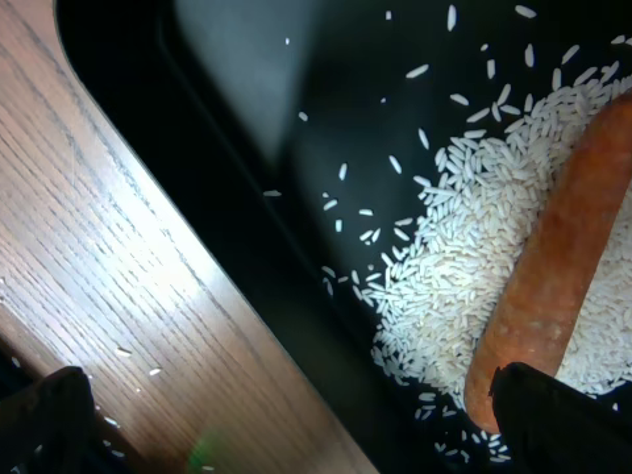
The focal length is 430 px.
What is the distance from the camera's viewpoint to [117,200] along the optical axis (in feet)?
0.556

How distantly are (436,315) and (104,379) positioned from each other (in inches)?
6.61

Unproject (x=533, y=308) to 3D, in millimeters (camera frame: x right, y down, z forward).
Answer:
(74, 25, 151)

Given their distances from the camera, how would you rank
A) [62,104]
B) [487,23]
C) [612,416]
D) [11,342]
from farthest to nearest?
[11,342], [62,104], [487,23], [612,416]

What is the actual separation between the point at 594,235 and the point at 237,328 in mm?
141

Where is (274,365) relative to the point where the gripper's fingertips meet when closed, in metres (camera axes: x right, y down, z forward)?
(-0.013, 0.027, 0.107)

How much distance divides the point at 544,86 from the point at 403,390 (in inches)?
5.38

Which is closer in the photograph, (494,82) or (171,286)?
(494,82)

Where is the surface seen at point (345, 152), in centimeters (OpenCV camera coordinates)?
(1.0, -3.0, 15.3)

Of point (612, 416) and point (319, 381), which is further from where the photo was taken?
point (319, 381)

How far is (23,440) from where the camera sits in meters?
0.070

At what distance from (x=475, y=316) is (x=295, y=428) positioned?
109 millimetres

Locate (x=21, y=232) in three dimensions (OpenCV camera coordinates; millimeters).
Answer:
(-129, -2, 179)

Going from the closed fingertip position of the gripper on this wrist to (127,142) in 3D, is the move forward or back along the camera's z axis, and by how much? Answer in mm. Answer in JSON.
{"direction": "forward", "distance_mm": 18}

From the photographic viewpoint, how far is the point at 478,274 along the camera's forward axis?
0.169 meters

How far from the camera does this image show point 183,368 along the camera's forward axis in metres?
0.207

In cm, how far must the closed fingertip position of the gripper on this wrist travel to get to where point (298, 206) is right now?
8.2

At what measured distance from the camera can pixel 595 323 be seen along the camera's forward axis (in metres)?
0.175

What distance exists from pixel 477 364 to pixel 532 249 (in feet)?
0.169

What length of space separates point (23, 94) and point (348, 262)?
139mm

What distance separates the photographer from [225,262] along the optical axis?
0.131 meters

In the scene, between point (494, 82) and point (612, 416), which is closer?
point (612, 416)

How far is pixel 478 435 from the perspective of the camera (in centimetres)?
21.0

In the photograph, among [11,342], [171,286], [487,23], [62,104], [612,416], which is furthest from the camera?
[11,342]

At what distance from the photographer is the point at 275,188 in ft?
0.527

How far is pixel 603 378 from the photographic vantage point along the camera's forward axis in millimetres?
189

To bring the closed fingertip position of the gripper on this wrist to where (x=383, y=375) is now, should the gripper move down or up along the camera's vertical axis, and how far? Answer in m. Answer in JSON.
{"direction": "down", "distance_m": 0.029}
